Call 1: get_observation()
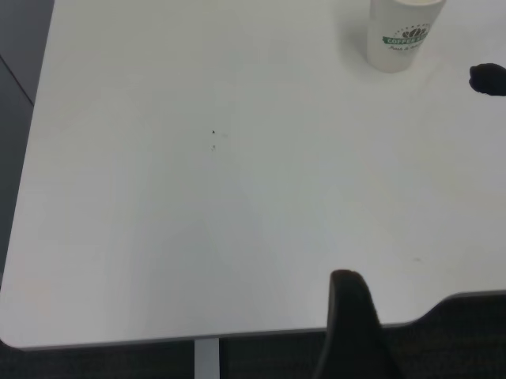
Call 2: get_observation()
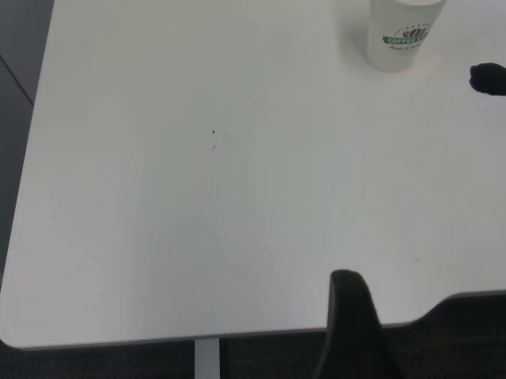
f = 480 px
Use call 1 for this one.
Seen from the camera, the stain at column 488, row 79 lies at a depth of 59.8 cm.
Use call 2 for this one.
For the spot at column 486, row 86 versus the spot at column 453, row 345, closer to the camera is the spot at column 486, row 86.
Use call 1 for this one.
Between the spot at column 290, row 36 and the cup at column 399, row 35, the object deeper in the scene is the spot at column 290, row 36.
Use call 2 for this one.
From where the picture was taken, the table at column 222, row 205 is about 53.4 cm away.
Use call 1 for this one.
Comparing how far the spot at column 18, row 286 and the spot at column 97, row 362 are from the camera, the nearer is the spot at column 18, row 286.
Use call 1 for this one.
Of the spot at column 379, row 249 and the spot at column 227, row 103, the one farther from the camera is the spot at column 227, row 103.
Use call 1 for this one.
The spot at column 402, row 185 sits 54.0 cm from the camera.
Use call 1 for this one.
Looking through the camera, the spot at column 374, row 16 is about 55.0 cm away.
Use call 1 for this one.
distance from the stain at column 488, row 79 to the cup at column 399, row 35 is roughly 13.9 cm
